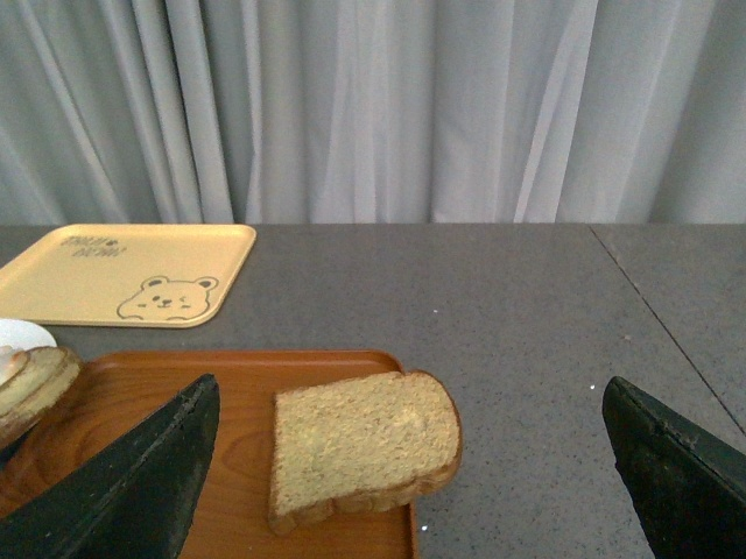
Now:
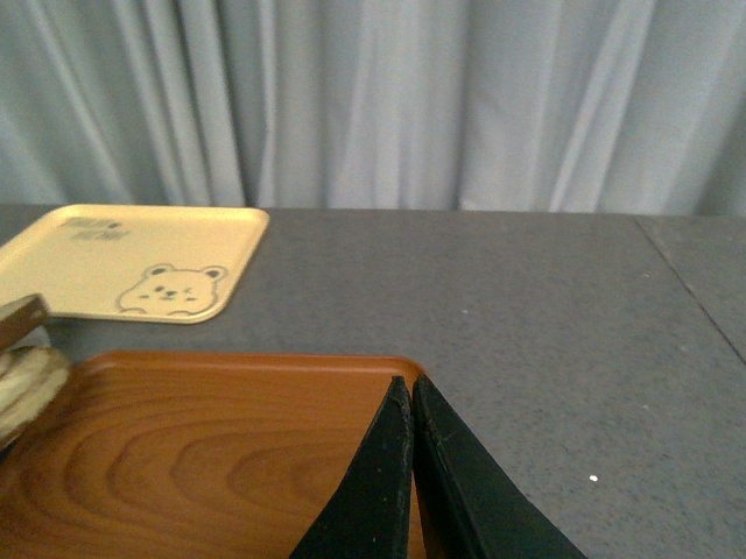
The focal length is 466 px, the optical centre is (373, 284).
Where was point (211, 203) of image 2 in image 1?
[202, 220]
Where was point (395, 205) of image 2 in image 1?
[373, 219]
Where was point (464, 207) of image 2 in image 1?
[436, 220]
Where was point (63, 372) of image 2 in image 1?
[75, 366]
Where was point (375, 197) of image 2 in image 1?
[355, 212]
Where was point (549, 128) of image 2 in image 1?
[509, 147]
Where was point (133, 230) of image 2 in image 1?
[129, 246]
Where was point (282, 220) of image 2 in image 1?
[268, 235]
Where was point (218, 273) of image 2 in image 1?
[210, 283]
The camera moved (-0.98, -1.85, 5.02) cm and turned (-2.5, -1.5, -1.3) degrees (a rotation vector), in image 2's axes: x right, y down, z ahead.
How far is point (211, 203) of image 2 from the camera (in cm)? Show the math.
In image 1: (202, 220)
Lens distortion: small
Without the rotation = (202, 220) rotated by (2.5, 1.5, 1.3) degrees = (216, 196)
Disparity in y = 196 - 203 = -7 px, too small to triangulate
Depth ≈ 66.8 cm
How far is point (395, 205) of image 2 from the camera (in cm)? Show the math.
In image 1: (373, 219)
Lens distortion: small
Without the rotation = (373, 219) rotated by (2.5, 1.5, 1.3) degrees = (387, 198)
Disparity in x = 387 - 395 = -8 px, too small to triangulate
Depth ≈ 64.9 cm
